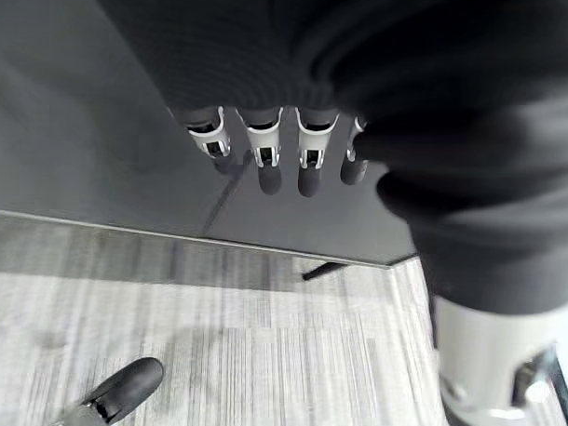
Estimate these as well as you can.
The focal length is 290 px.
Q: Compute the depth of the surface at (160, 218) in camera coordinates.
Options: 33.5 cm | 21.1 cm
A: 33.5 cm
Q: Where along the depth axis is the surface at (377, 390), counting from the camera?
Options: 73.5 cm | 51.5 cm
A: 73.5 cm
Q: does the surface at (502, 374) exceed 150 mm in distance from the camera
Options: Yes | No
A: No
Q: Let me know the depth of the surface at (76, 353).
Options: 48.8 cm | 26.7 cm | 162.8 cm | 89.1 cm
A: 48.8 cm
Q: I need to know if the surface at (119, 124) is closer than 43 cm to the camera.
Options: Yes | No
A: Yes
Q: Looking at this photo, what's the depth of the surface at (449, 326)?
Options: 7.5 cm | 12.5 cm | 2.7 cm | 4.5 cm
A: 7.5 cm
